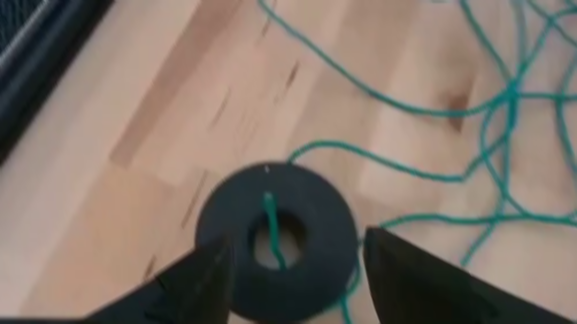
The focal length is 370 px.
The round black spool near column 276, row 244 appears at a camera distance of 15.6 cm.
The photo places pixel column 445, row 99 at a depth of 22.1 cm.
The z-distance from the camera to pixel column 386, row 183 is 20.1 cm.
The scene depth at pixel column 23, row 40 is 20.3 cm.
